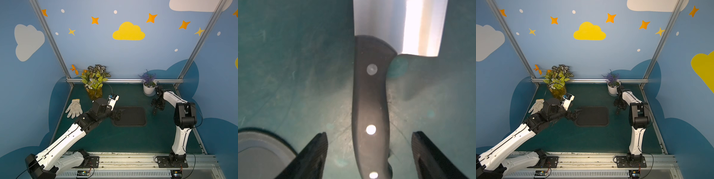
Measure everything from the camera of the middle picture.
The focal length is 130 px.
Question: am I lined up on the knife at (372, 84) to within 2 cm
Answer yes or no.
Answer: no

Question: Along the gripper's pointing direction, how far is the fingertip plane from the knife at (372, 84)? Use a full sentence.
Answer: The fingertips would come level with the knife at (372, 84) after a forward move of 0.012 m.

